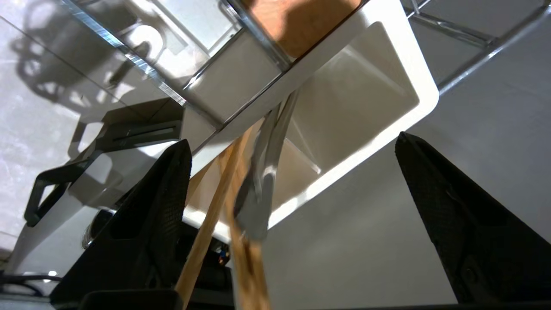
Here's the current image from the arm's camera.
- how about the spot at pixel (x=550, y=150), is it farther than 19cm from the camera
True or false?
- true
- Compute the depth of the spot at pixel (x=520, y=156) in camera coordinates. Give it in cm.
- approx. 47.0cm
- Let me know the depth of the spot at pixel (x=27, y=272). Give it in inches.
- approx. 25.6in
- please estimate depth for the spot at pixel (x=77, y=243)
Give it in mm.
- approx. 647mm
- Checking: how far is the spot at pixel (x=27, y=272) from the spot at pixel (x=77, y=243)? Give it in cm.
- approx. 13.6cm
